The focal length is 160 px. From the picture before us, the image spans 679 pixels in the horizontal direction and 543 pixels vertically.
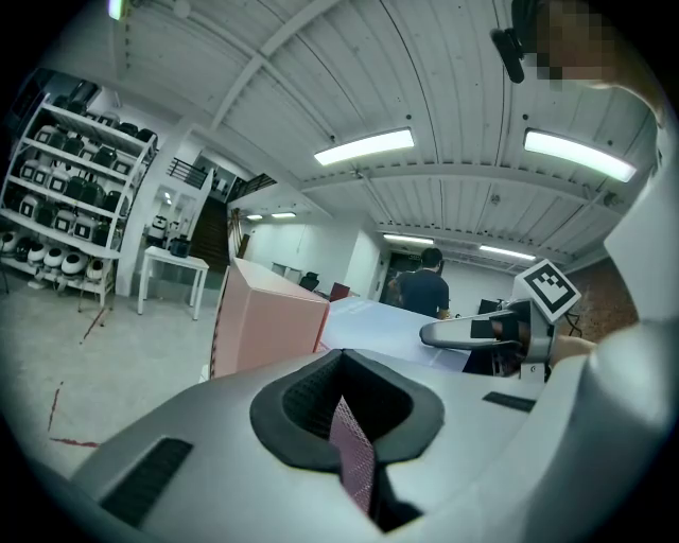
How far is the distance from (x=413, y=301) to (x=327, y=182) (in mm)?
2463

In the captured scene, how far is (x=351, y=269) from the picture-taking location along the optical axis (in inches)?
145.07

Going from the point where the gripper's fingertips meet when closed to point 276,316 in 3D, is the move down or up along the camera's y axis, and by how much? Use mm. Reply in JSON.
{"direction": "up", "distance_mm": 24}

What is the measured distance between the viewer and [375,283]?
15.485 feet

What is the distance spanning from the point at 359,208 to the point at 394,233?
3.407 ft

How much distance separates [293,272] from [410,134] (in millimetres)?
3761

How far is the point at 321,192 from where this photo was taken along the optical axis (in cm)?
337.8

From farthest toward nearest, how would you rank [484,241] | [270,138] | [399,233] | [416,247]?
1. [416,247]
2. [399,233]
3. [484,241]
4. [270,138]

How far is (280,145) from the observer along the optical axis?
6.991ft

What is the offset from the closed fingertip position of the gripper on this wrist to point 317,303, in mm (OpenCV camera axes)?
(-24, -29, 5)

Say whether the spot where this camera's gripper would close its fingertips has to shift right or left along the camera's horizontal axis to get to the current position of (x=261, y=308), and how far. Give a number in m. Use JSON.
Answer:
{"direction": "left", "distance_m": 0.057}

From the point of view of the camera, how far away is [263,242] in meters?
5.448

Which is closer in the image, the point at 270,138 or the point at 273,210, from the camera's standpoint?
the point at 270,138

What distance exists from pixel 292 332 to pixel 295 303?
21mm

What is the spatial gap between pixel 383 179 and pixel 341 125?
0.947 metres

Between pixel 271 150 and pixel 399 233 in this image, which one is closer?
pixel 271 150

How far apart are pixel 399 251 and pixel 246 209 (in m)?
5.605

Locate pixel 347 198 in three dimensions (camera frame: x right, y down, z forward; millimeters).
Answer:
(161, -1610, 3384)

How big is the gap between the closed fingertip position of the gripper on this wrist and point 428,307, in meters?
1.535

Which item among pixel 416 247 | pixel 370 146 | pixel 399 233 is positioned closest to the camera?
pixel 370 146

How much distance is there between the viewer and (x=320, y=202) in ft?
12.338

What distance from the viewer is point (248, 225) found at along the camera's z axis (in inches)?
213.82

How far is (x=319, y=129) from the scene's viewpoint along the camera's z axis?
66.72 inches

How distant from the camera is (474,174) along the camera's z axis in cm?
138.6

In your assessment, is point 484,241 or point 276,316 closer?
point 276,316

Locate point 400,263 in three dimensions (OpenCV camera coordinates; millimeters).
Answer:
(1854, -228, 4749)

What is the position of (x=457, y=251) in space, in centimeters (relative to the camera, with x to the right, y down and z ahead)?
(309.5, -50.4, 365.6)
